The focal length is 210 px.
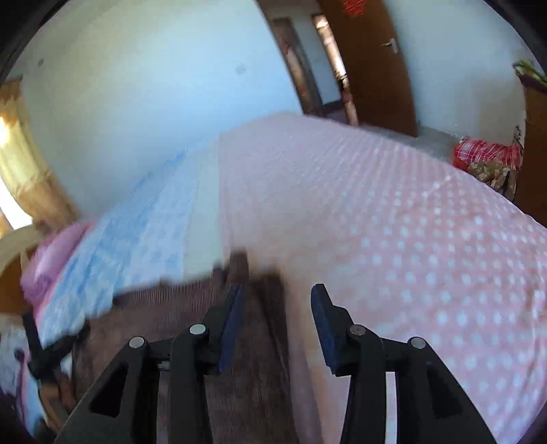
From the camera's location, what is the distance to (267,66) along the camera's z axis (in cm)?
152.6

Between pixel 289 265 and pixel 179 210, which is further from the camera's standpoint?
pixel 179 210

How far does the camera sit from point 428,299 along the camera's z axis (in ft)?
0.43

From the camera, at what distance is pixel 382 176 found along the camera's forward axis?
0.27m

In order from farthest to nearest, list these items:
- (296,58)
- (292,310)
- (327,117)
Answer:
(327,117) > (296,58) > (292,310)

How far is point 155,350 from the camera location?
63 millimetres

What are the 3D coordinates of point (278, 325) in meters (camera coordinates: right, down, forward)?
(0.002, 0.074, 0.160)

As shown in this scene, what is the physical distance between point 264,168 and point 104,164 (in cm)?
220.6

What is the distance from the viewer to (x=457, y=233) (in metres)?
0.16

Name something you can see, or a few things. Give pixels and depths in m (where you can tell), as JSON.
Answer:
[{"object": "pink dotted cover", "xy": [410, 239], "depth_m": 0.180}, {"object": "red plaid cloth", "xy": [485, 153]}, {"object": "wooden cabinet", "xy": [537, 136]}]

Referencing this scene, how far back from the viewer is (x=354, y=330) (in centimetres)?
7.2

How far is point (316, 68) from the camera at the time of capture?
2.82 m

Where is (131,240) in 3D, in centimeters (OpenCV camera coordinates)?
(-34.8, 1.3, 42.1)

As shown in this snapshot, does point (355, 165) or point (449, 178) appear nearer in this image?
point (449, 178)

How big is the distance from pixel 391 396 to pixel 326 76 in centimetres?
422.2

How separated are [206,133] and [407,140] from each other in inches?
73.99

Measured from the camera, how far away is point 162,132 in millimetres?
1634

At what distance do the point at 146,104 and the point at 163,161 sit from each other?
63.6 centimetres
